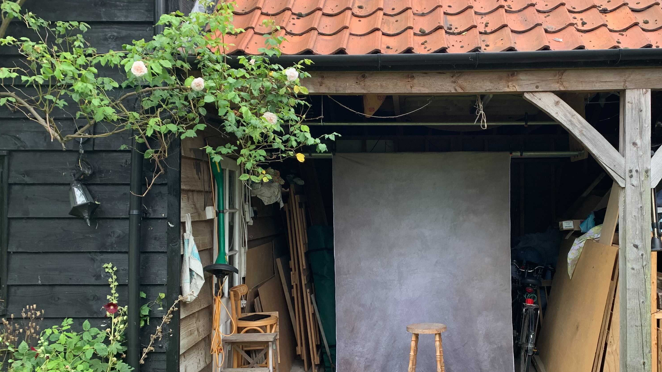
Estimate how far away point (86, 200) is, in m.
3.652
